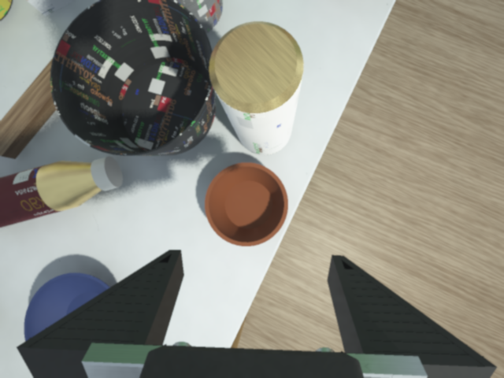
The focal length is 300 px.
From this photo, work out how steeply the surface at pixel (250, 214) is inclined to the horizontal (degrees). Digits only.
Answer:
0
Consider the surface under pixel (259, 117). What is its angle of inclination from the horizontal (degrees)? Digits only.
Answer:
90
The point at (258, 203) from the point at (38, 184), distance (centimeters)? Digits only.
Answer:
20
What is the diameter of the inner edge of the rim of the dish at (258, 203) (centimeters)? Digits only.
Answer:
7
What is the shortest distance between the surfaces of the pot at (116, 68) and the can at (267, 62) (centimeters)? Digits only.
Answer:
1
